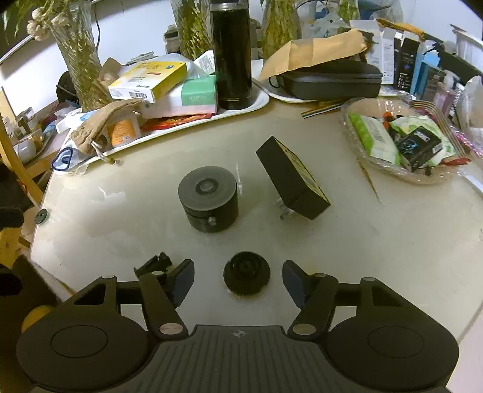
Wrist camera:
If the squat cylinder at (x=208, y=199) were pushed sideways until it fit snugly against the rectangular power adapter, which way would it travel in the photo, right or left? Return JSON.
Answer:
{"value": "right"}
If the picture were rotated 90 degrees to the right, would the rectangular power adapter sit above or below the squat cylinder at (x=208, y=199)? Return JSON.
Answer:
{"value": "below"}
Does `assert z(the round knob) <= z(the black flask)` pass, with z the distance along the camera's optical axis? Return JSON.
Answer:
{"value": "yes"}
